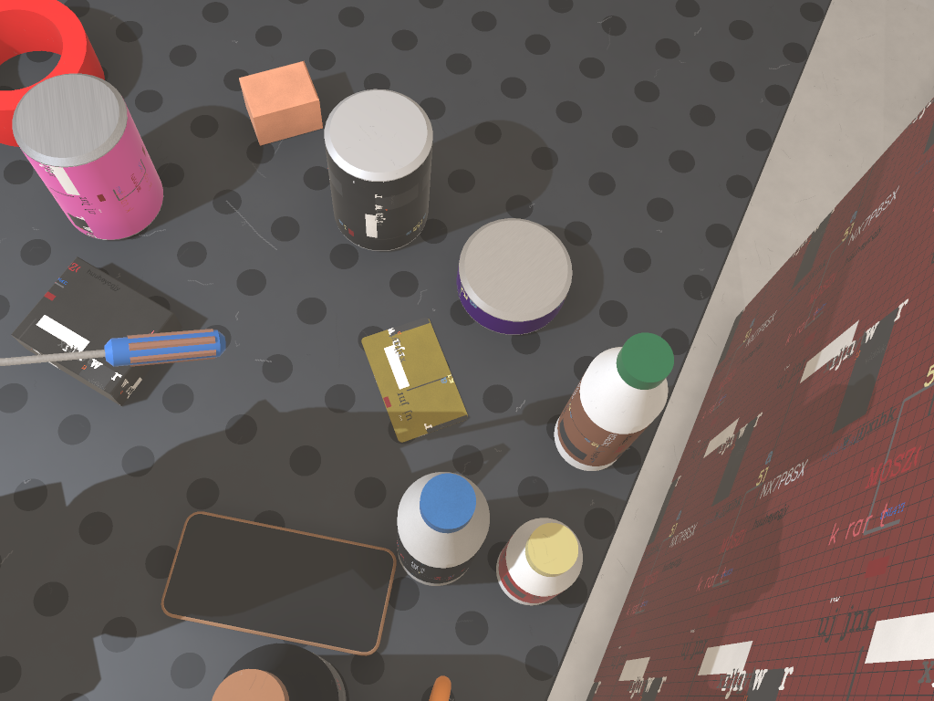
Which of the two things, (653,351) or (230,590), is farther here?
(230,590)

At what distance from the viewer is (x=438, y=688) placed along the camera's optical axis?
1.751ft

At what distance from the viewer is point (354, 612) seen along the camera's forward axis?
1.957 feet

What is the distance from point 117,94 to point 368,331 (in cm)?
23.7

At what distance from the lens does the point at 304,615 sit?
1.947ft

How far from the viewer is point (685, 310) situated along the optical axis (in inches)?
27.68

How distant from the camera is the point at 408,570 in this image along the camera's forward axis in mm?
600

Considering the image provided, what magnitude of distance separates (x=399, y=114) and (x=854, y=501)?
418mm

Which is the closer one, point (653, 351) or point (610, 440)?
point (653, 351)

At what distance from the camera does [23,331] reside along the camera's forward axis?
628 millimetres

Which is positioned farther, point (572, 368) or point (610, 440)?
point (572, 368)

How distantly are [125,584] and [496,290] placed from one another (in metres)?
0.324

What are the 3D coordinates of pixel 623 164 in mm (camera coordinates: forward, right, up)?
(747, 130, 154)

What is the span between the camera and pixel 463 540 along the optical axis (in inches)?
19.81

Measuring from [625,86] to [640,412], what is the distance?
0.359 meters

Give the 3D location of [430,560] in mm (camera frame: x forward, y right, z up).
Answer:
(513, -21, -120)

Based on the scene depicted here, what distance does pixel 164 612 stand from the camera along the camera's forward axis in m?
0.589
